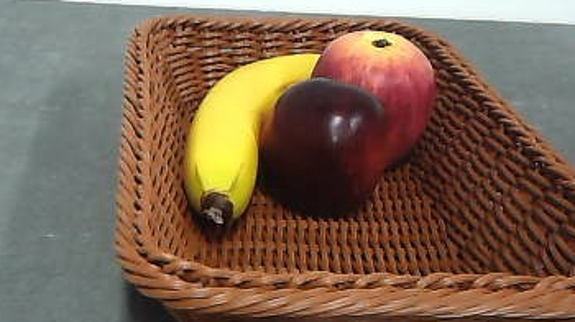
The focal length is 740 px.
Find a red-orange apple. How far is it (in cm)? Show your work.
Pixel: (380, 63)
Edge pixels: (343, 35), (423, 129)
Size in pixels = sqrt((423 - 343)^2 + (129 - 35)^2) = 123 px
Physical size ≈ 6.8 cm
Distance = focal length * physical size / size in pixels = 740 * 6.8 / 123 = 40.9 cm
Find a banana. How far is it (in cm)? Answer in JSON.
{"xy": [227, 122], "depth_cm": 37.8}
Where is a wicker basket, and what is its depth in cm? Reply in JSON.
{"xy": [482, 248], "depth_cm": 35.0}
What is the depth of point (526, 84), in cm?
58.7
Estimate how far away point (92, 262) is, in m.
0.360
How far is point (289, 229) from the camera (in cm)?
37.9
